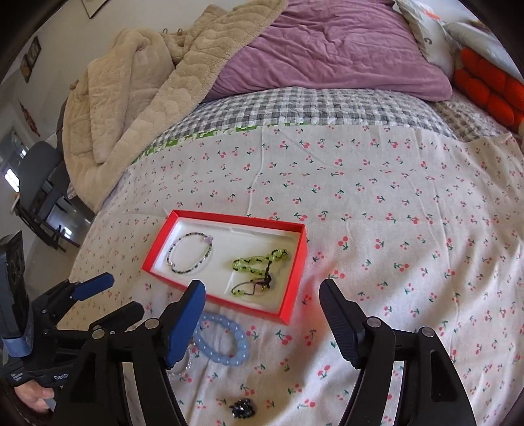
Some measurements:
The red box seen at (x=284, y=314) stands 2.1 inches high.
